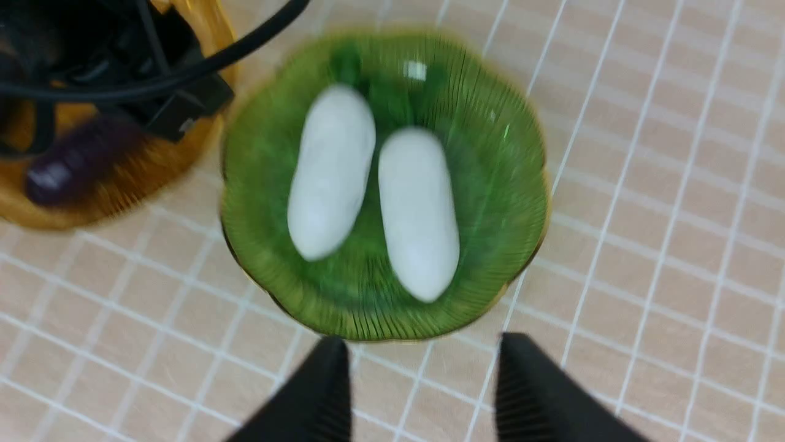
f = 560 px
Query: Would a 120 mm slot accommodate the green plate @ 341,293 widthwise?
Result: No.
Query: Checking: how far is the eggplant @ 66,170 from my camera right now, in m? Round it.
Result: 0.42 m.
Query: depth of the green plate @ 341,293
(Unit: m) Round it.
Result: 0.42 m.
